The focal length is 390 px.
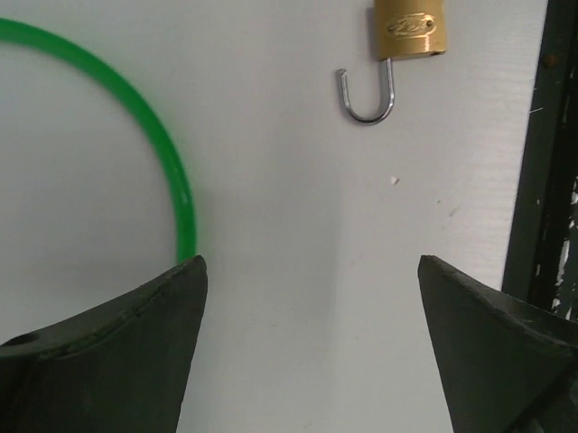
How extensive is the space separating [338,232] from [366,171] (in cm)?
4.0

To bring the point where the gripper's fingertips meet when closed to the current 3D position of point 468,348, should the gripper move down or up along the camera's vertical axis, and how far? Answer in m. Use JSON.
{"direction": "down", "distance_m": 0.017}

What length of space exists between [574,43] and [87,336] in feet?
0.858

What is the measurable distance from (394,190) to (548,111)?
0.097m

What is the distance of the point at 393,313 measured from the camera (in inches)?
9.25

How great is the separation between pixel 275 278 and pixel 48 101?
178 millimetres

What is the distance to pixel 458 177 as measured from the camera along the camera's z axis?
21.8 cm

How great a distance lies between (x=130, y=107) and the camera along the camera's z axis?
0.235 meters

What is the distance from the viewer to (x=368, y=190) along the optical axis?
0.227 meters

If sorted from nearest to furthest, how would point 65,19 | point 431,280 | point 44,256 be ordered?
point 431,280 < point 65,19 < point 44,256

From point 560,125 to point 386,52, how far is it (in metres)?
0.108

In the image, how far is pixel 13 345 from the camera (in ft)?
0.251

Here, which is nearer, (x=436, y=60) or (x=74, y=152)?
(x=436, y=60)

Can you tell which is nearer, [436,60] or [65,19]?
[436,60]

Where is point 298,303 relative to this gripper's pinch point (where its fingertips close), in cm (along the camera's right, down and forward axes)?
(-0.3, 3.6, 9.4)

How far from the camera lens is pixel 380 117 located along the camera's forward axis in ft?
0.714

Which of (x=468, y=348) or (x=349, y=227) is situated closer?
(x=468, y=348)

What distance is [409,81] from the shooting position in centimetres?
21.5

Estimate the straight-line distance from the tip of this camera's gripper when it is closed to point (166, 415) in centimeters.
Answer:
6.9

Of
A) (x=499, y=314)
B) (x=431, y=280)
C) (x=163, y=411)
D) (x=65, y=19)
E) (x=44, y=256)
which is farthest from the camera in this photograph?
(x=44, y=256)

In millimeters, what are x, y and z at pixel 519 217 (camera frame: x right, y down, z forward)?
(136, 1, 218)

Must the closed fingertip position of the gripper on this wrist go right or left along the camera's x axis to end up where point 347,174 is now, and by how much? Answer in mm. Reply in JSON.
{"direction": "right", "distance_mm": 25}

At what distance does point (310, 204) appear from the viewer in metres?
0.233

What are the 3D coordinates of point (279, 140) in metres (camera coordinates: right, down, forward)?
(-0.005, -0.045, 0.231)

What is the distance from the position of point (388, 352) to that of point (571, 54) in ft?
0.664

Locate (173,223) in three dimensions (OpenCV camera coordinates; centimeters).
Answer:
(-7.1, 0.4, 24.9)

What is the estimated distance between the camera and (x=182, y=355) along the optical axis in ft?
0.410
